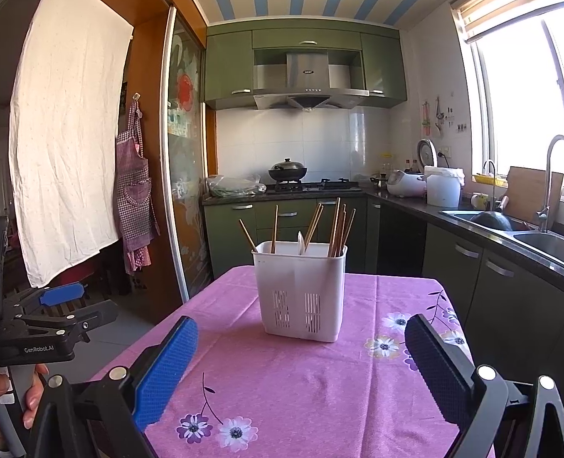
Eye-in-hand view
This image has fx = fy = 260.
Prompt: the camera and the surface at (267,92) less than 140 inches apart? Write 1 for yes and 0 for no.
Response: 1

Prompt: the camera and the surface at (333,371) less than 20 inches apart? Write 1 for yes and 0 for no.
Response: 1

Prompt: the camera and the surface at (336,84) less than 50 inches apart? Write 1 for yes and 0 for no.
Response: 0

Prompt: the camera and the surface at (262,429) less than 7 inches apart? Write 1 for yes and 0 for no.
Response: 0

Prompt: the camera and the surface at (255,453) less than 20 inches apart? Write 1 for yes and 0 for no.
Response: 1

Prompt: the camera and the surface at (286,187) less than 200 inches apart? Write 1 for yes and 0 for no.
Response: 1

